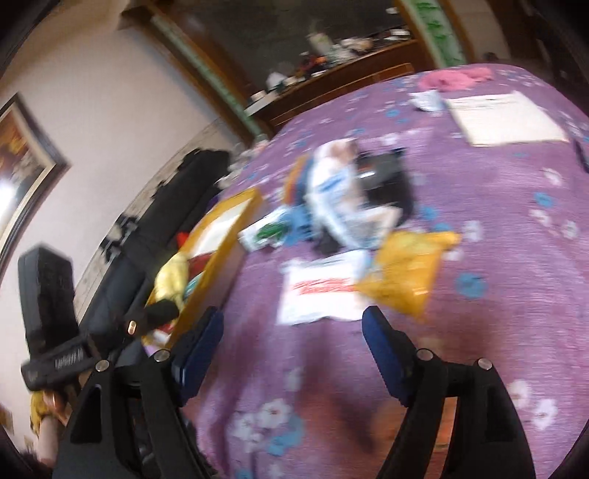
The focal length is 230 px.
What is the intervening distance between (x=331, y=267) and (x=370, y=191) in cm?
7.9

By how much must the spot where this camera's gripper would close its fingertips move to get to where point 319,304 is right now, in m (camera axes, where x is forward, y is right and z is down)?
(0.058, 0.021, 0.011)

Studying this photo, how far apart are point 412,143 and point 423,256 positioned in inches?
7.93

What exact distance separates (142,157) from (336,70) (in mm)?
1399

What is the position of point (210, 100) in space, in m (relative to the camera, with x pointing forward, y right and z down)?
(1.415, -0.651, -1.158)

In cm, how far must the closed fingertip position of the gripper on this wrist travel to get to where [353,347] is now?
6.8

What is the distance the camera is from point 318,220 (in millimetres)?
237

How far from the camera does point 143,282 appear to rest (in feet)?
3.441

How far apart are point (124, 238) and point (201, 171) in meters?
0.687

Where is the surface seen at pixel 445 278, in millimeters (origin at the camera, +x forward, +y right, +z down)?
(147, 119, 23)

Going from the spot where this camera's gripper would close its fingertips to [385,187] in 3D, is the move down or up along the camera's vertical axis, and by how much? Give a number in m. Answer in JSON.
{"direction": "up", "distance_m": 0.089}

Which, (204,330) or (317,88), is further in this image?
(317,88)

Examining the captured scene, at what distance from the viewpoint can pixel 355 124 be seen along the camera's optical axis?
433 millimetres

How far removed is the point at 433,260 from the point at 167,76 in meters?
2.239

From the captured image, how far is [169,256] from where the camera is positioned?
3.812ft

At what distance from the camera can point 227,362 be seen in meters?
0.219

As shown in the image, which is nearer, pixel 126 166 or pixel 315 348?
pixel 315 348

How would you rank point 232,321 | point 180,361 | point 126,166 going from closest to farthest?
point 180,361 < point 232,321 < point 126,166

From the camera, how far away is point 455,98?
278 millimetres

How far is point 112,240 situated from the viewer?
105.3cm

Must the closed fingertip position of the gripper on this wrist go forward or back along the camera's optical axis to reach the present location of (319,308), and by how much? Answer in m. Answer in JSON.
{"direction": "forward", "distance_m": 0.057}

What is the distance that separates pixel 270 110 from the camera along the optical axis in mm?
1343

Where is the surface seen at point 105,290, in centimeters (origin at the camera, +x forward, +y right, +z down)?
(92.0, -104.2, 23.6)

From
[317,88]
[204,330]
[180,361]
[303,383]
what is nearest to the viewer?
[180,361]

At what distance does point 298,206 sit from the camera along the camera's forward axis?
26.7cm

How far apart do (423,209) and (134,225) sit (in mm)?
1430

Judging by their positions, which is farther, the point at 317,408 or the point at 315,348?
the point at 315,348
